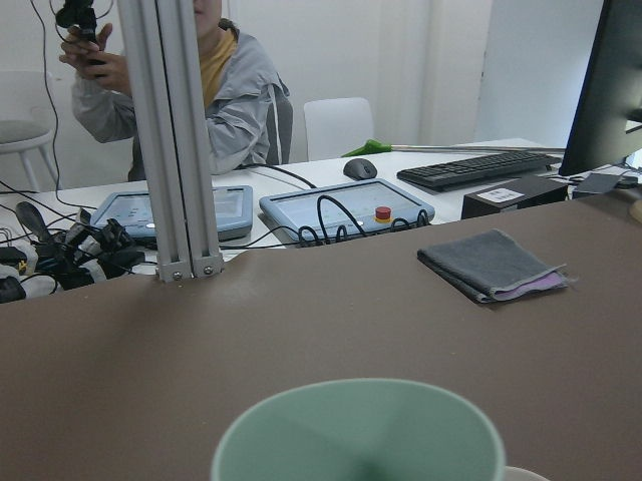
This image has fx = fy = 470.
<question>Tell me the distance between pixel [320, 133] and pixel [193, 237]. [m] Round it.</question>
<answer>1.54</answer>
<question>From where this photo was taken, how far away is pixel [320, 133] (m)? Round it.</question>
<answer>1.96</answer>
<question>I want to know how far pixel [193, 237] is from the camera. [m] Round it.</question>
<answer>0.50</answer>
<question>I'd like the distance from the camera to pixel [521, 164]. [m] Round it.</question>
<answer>1.18</answer>
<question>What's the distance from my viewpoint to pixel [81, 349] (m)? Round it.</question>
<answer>0.40</answer>
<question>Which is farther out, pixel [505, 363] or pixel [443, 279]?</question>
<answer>pixel [443, 279]</answer>
